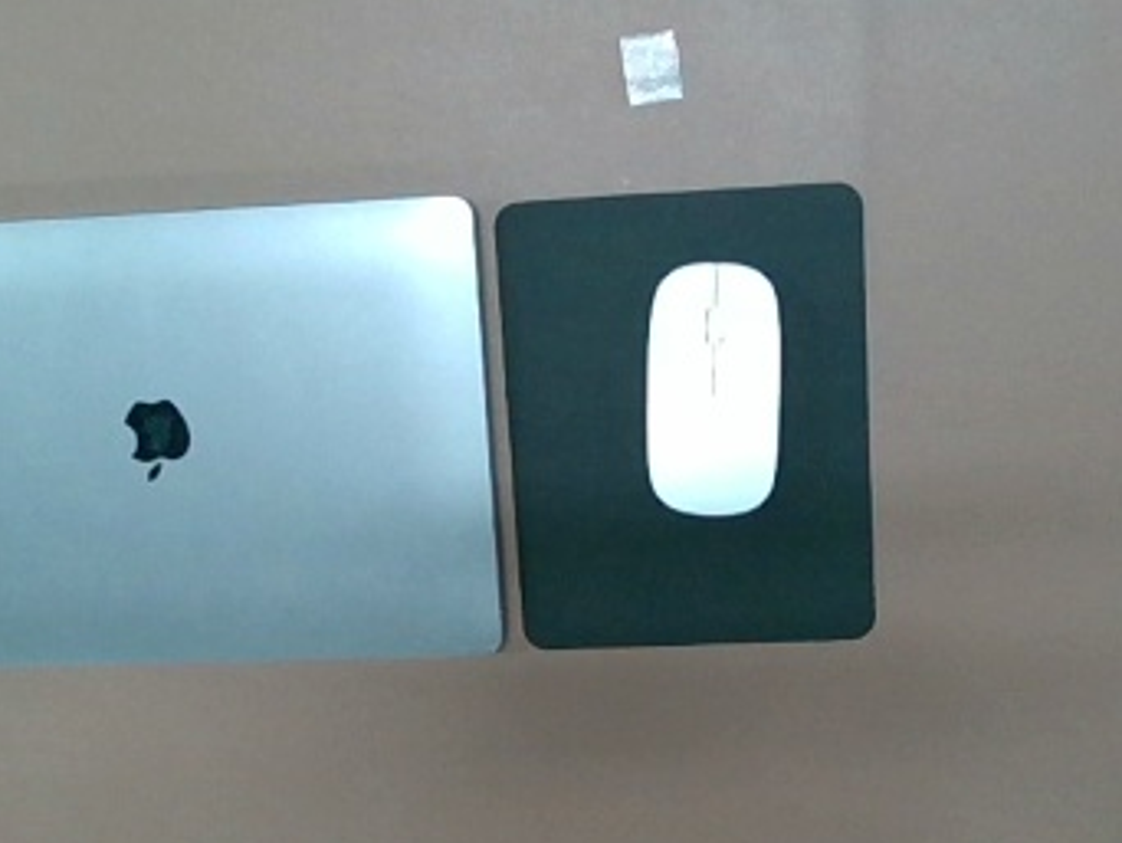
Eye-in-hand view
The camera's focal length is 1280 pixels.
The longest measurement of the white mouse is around 4.5 inches.
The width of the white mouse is 2.3 inches.
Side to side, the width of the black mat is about 6.4 inches.
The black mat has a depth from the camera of 23.0 inches.
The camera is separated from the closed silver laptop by 23.0 inches.
